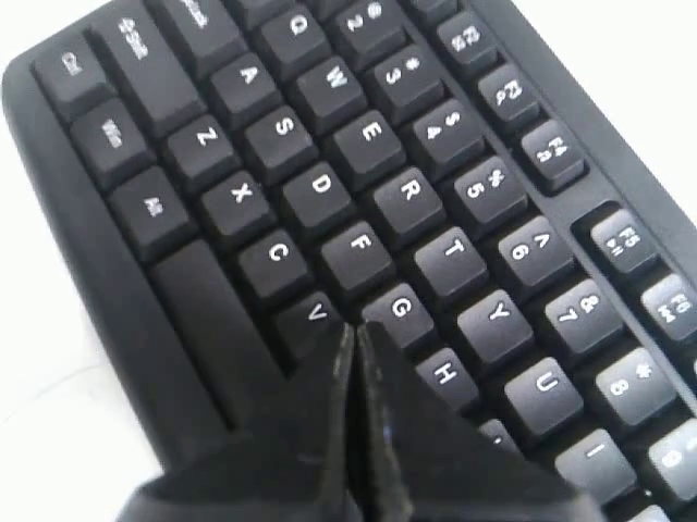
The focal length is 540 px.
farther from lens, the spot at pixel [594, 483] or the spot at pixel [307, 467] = the spot at pixel [594, 483]
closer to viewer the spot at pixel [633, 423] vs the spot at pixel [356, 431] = the spot at pixel [356, 431]
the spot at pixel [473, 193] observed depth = 138 mm
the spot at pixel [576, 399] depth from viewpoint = 127 mm
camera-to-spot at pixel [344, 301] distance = 135 mm
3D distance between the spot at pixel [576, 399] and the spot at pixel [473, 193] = 55 mm
